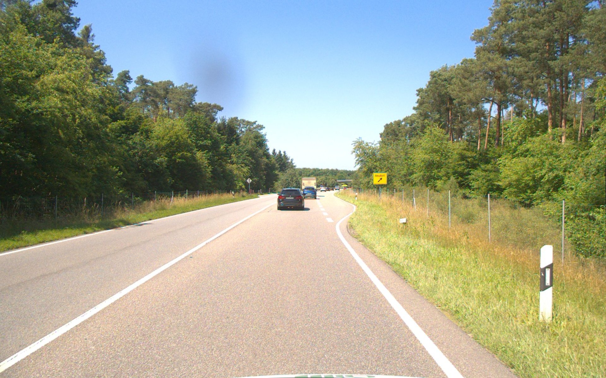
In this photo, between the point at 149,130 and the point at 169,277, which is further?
the point at 149,130

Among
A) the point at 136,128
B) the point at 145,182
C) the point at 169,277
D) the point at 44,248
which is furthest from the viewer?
the point at 136,128

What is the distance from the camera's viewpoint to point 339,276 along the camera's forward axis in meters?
8.87

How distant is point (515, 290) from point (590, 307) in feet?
3.22

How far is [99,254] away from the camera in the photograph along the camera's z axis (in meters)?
11.6

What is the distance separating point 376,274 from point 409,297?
1.83 m

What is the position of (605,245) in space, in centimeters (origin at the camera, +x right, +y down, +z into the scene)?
(783, 150, 1340)

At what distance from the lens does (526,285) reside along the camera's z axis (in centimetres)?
844

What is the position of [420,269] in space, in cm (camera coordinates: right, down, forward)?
(202, 143, 912)

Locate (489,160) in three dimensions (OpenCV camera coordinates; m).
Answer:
(20.15, -2.73, 56.74)

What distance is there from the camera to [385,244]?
12927 millimetres

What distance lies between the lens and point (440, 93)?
75.6 meters

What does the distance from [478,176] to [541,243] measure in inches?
1349

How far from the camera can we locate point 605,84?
28.9 meters

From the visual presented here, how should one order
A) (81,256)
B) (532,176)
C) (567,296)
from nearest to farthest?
(567,296)
(81,256)
(532,176)

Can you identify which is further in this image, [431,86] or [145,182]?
[431,86]

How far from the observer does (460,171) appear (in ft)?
191

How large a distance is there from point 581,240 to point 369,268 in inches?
313

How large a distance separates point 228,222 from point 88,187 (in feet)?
35.8

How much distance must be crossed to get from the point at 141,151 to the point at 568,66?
37.5 meters

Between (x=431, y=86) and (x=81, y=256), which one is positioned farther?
(x=431, y=86)

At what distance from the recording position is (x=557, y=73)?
129ft

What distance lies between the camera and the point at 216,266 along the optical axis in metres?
9.90
